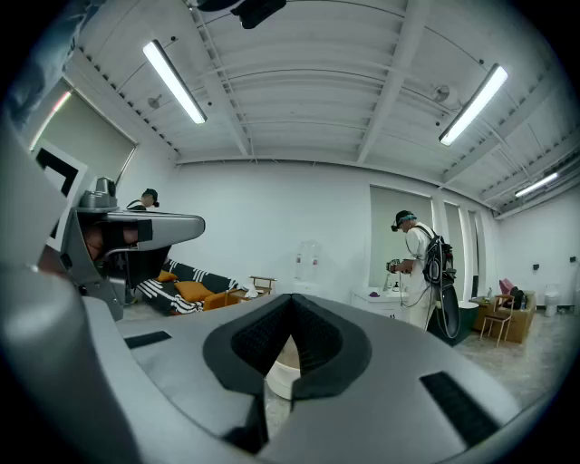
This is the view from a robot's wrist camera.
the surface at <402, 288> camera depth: 154 centimeters
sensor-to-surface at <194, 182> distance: 248 centimeters
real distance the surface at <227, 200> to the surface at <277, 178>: 95 centimeters
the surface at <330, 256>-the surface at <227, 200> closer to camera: The surface at <330, 256>
